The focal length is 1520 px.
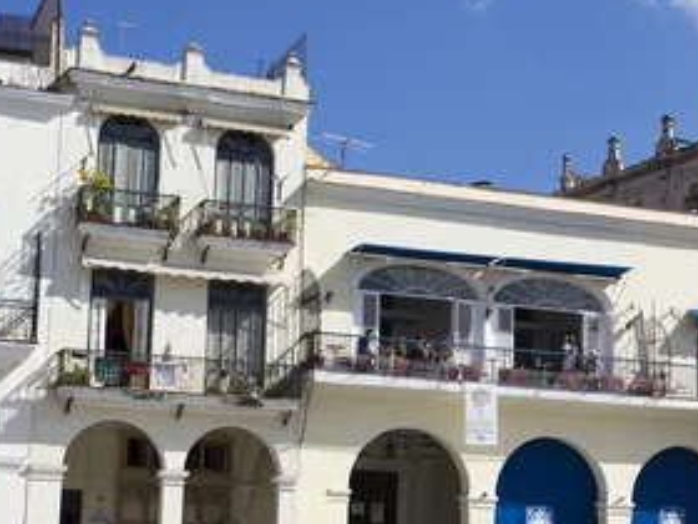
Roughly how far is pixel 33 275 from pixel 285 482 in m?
7.12

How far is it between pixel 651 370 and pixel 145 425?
12933 millimetres

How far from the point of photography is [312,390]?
3427cm

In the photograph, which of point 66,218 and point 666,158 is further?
point 666,158

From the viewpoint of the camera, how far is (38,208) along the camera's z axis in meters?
33.1

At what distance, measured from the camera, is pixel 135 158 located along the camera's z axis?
3398cm

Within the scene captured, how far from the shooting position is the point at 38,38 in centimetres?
3649

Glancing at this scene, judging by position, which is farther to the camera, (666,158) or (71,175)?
(666,158)

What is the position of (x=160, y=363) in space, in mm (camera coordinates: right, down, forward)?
(-4065, 2193, 33060)

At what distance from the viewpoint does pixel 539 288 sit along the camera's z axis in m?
37.2

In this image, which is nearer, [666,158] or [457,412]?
[457,412]

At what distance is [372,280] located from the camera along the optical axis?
3553cm

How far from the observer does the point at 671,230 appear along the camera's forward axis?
38977 millimetres

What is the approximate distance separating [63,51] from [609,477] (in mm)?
16291

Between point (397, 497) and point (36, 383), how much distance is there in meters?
11.7

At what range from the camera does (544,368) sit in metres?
36.5

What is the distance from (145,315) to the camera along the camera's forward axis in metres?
33.6

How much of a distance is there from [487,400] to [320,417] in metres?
3.92

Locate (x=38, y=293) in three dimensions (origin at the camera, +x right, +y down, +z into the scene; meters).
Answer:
(-6.55, 0.67, 32.57)

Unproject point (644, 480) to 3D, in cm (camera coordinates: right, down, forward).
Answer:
(742, 547, 3757)

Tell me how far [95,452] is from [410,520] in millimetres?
8699
